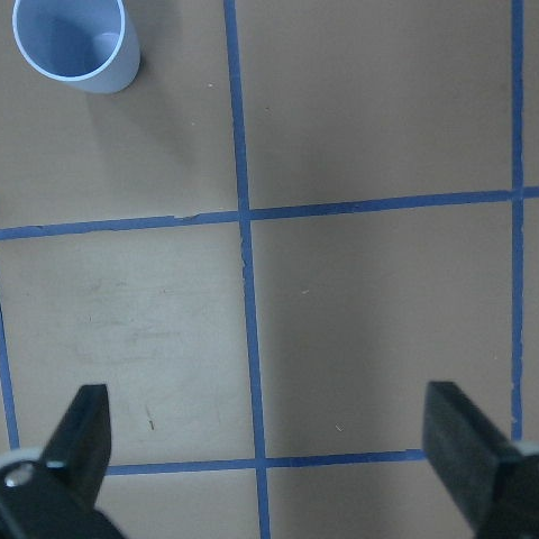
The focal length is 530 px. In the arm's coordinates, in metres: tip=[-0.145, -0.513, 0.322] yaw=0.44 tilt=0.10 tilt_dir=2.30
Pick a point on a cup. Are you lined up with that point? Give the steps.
Cup: pixel (80, 42)
Spot straight below the gripper: (259, 271)
Gap right in the picture ≈ -0.151 m
Gap up in the picture ≈ 0.201 m
Picture right, in the arm's axes = (cos(yaw), sin(yaw)) = (cos(0.44), sin(0.44)) = (0.905, 0.426)
Picture up, in the arm's axes = (-sin(yaw), cos(yaw)) = (-0.426, 0.905)
Move = gap right × picture right + gap up × picture up = -0.151 × (0.905, 0.426) + 0.201 × (-0.426, 0.905) = (-0.222, 0.118) m
New position = tip + move = (-0.145, -0.513) + (-0.222, 0.118) = (-0.367, -0.395) m
Distance to move = √((-0.222)² + 0.118²) = 0.251 m
Lined up (within 0.02 m)? 0.251 ≥ 0.02, so no
